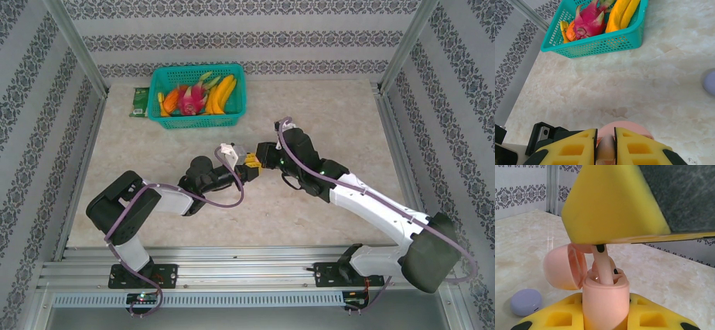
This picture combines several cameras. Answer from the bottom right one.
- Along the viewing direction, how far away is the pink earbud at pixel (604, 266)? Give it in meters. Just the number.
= 0.067
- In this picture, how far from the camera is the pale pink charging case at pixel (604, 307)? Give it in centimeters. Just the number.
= 6.4
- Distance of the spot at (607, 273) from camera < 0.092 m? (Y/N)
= Y
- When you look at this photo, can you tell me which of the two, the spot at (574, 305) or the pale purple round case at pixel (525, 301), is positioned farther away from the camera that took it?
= pale purple round case at pixel (525, 301)
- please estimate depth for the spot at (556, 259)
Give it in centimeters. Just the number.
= 7.2
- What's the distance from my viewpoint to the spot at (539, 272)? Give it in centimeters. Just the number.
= 37.3
